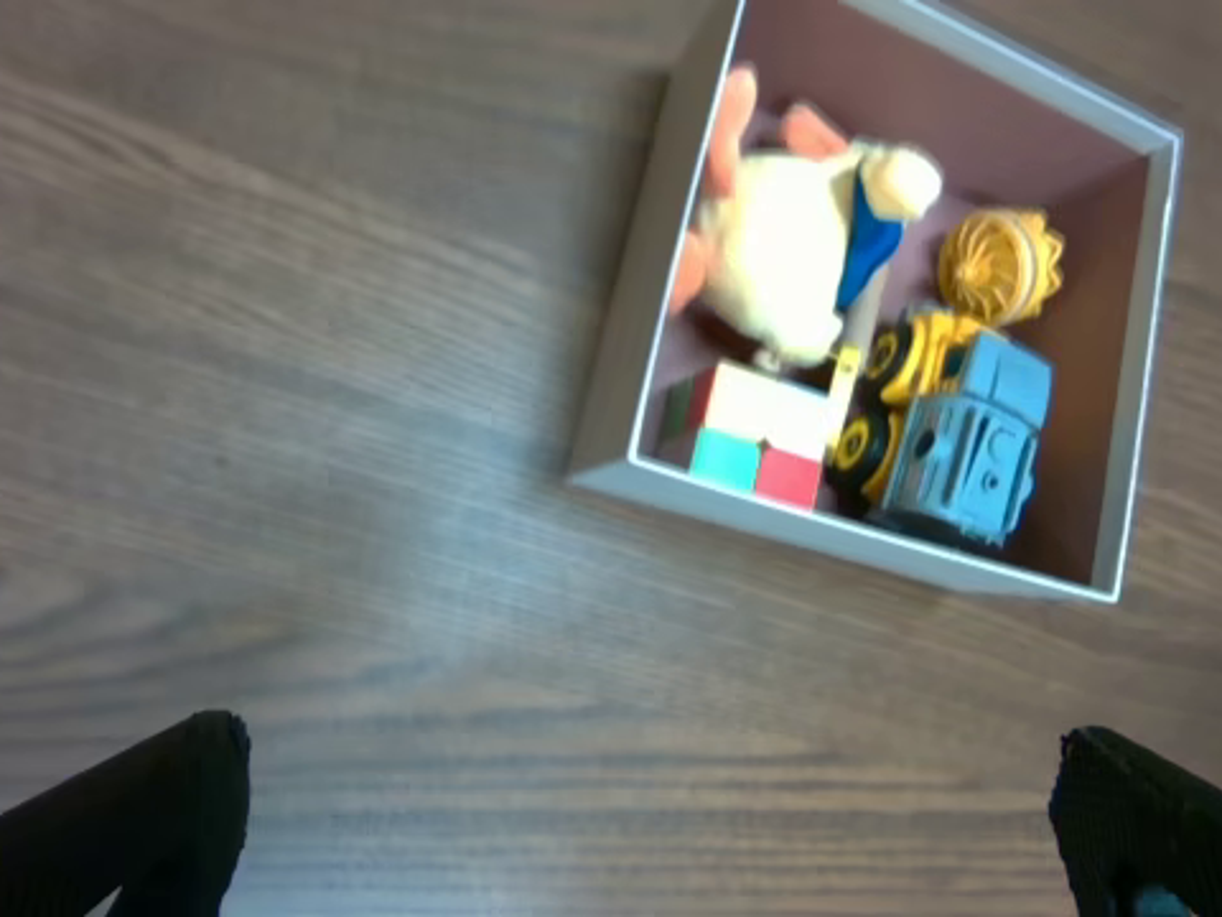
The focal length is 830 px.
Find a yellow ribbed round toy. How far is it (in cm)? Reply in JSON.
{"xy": [1001, 250], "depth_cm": 35.4}
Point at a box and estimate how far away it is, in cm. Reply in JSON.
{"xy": [905, 72], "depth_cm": 32.3}
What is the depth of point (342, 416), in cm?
30.6
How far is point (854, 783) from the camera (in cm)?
35.8
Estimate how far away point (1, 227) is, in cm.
27.7
